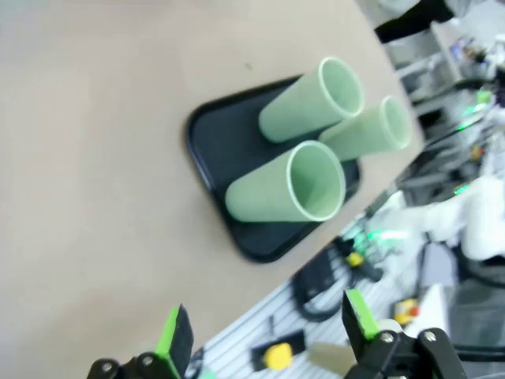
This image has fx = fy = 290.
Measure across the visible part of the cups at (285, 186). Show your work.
Actual size ~ 8.0 cm
Opposite edges: (285, 152), (285, 222)
Apparent size = 222 - 152 = 70 px
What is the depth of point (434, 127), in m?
2.05
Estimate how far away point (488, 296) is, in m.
2.44
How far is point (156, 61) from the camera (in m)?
0.39
